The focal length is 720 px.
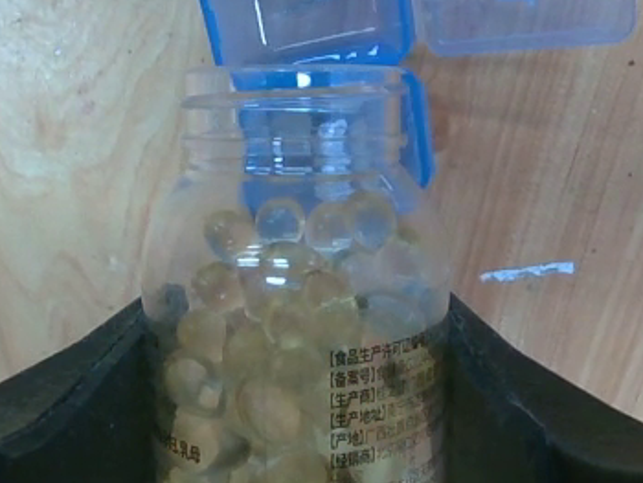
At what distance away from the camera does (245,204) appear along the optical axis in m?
0.11

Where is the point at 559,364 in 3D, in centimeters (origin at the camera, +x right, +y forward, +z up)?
(6.9, 20.6, -3.5)

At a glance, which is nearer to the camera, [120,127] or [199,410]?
[199,410]

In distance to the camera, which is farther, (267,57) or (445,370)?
(267,57)

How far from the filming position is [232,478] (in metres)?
0.10

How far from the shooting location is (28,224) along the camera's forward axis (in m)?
0.17

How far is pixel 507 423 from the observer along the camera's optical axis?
8.2 cm

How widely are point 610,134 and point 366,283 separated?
102mm

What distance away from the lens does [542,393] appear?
0.09m

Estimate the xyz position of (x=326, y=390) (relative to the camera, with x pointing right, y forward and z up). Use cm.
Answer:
(0.1, 10.3, -2.1)

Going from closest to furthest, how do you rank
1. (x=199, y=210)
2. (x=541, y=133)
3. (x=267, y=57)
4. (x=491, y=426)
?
(x=491, y=426)
(x=199, y=210)
(x=267, y=57)
(x=541, y=133)

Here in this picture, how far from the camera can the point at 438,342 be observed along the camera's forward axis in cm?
11.5

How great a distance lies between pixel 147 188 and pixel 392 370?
0.283ft

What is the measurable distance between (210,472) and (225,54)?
3.11 inches

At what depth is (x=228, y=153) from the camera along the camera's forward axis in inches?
4.30

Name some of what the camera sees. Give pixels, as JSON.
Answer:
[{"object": "clear vial", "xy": [294, 384]}]

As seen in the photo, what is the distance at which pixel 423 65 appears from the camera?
16.3 cm

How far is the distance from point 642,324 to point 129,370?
0.15m
